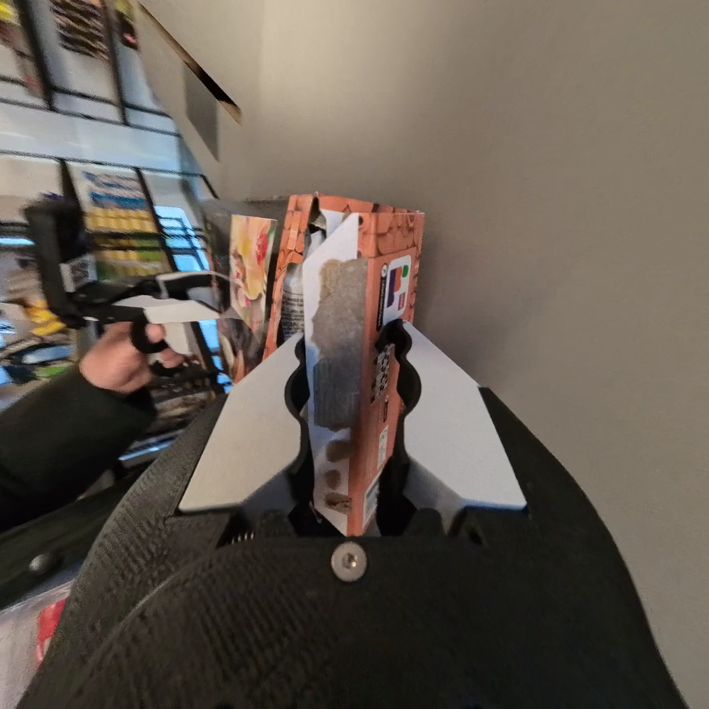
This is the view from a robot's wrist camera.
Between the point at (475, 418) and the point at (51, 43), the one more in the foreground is the point at (475, 418).
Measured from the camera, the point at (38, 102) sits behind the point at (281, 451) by 108.7in.
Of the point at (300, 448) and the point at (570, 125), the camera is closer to the point at (300, 448).
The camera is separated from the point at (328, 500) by 6.1in.
